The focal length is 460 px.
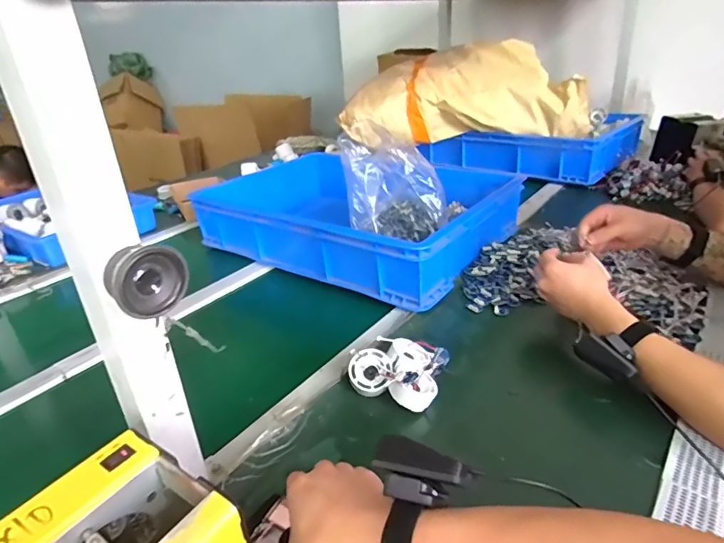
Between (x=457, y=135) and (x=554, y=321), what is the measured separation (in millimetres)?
778

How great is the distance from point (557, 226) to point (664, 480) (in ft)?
2.15

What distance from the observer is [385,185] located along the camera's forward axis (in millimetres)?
866

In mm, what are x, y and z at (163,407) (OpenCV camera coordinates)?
(-171, 118, 400)

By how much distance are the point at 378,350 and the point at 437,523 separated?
29.9 cm

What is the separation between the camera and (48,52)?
280mm

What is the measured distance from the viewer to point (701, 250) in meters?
0.75

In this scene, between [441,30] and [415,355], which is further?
[441,30]

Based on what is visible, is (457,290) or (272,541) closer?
(272,541)

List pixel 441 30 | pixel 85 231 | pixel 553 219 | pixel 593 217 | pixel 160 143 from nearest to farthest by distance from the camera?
1. pixel 85 231
2. pixel 593 217
3. pixel 553 219
4. pixel 441 30
5. pixel 160 143

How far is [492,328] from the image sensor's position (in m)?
0.71

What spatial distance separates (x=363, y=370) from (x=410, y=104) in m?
0.93

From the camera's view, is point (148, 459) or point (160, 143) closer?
point (148, 459)

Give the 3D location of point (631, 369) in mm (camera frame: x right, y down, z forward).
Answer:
(300, 109, 517)

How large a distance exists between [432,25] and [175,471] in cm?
204.3

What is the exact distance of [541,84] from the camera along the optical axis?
123.0 cm

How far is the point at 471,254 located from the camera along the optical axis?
861mm

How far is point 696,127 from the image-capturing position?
51.97 inches

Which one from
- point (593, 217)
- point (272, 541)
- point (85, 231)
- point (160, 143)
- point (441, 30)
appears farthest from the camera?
point (160, 143)

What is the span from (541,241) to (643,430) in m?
0.47

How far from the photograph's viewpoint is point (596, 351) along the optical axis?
56.1 centimetres

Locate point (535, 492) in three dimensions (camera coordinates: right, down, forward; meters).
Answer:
(0.176, 0.223, 0.470)

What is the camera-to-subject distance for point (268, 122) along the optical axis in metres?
2.28
